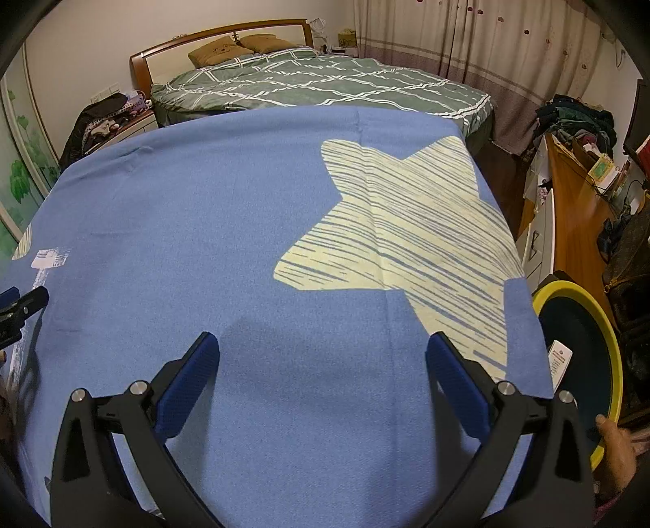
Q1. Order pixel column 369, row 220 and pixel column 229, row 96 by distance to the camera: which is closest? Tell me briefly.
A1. Pixel column 369, row 220, it seems.

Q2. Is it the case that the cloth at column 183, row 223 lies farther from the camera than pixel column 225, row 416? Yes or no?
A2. Yes

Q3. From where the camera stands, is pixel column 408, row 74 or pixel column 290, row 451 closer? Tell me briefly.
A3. pixel column 290, row 451

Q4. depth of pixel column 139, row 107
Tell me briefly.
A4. Around 123 cm.

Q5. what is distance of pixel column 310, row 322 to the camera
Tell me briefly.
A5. Depth: 12 cm.

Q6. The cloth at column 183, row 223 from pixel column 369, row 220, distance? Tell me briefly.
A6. Roughly 13 cm in a straight line.

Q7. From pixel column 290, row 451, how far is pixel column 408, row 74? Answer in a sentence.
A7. It's about 201 cm.

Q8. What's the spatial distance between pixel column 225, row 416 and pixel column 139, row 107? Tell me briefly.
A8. roughly 219 cm

